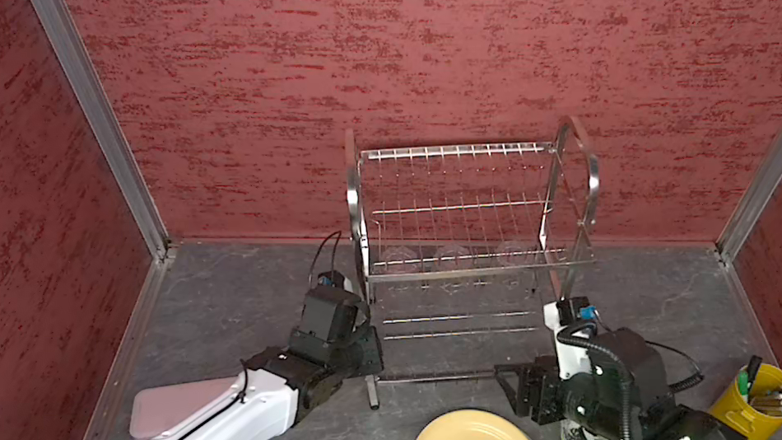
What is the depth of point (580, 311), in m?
0.681
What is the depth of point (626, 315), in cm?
112.6
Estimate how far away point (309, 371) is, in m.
0.645
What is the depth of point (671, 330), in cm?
110.3
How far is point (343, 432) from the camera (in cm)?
96.8
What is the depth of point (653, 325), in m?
1.111
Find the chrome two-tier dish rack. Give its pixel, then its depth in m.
(459, 281), 1.044 m
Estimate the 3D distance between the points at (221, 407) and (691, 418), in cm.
45.6
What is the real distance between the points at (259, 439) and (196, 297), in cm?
64.3
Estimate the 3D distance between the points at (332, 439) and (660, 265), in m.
0.736
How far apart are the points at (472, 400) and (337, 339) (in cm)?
37.5
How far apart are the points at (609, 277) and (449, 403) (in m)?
0.434
